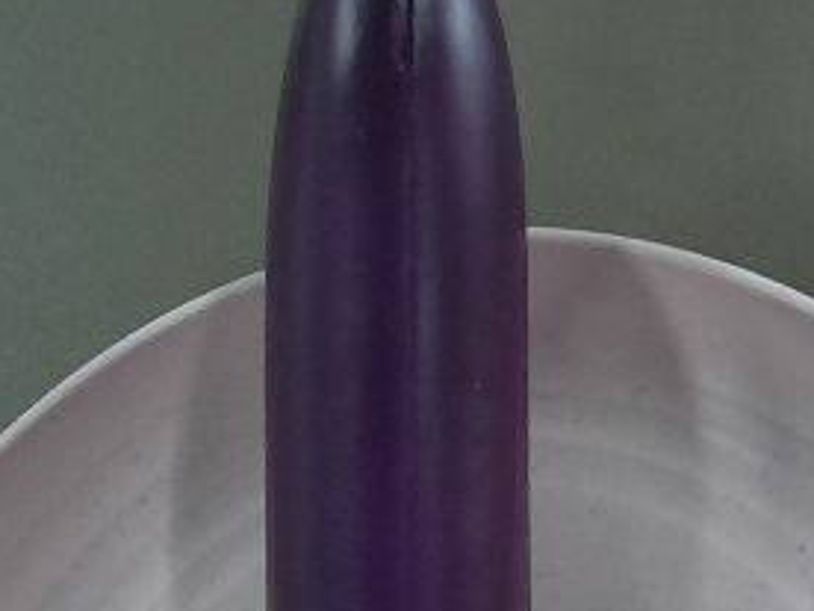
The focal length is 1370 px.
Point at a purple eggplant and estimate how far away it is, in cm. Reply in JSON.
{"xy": [399, 219], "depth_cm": 19.9}
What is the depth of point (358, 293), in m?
0.199
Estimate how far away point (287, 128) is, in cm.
21.0
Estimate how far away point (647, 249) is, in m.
0.233
